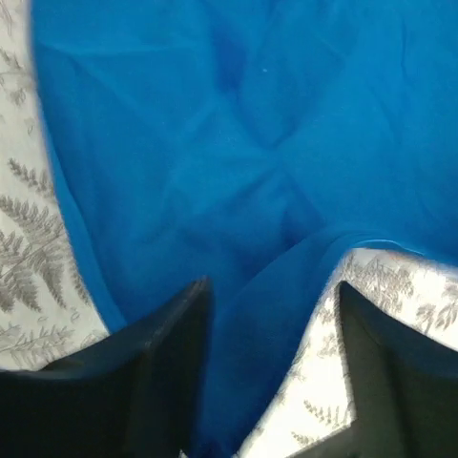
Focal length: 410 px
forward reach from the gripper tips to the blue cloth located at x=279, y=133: 15 centimeters.
